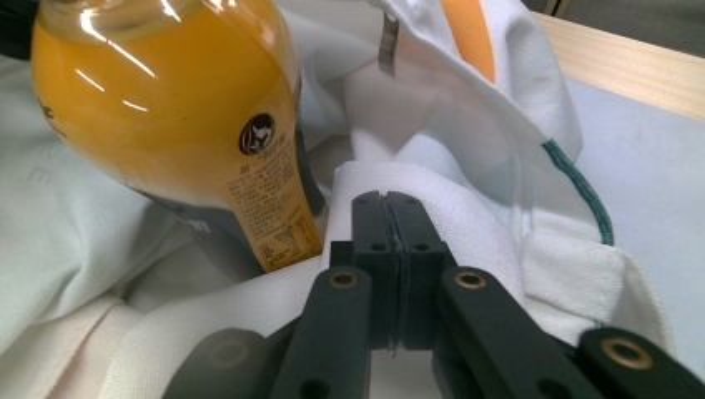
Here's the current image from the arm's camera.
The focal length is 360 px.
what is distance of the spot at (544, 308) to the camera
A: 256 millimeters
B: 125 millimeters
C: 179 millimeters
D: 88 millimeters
B

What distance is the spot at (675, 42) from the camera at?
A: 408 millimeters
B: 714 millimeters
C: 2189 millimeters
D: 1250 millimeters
D

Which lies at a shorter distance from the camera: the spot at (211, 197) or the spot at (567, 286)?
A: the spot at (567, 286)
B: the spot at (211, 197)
B

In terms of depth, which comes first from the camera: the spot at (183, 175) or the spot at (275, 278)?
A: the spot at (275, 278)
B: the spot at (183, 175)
B

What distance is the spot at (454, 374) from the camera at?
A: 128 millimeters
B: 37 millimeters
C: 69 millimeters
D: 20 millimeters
C

